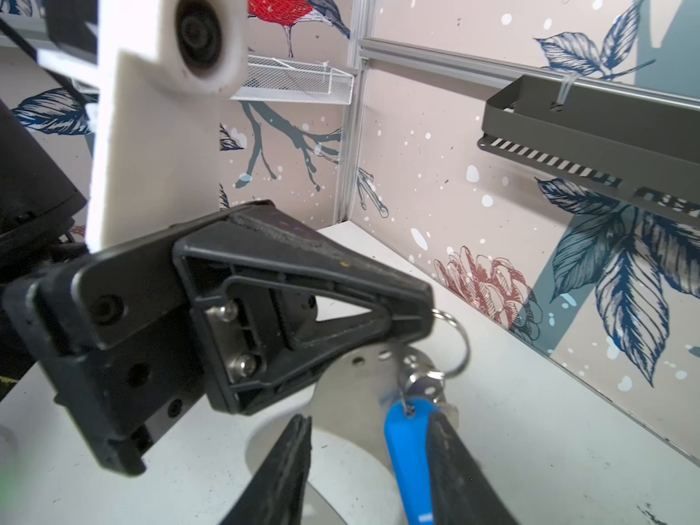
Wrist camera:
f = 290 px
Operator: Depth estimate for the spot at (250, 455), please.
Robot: 37.7 cm
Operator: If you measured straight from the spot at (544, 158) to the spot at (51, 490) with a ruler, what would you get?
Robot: 68.8 cm
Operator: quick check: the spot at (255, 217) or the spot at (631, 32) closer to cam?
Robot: the spot at (255, 217)
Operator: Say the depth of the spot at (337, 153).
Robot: 82.4 cm
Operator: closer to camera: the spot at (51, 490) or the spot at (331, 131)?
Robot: the spot at (51, 490)
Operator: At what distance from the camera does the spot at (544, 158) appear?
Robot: 39.3 cm
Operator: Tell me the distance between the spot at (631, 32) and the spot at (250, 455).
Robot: 73.7 cm
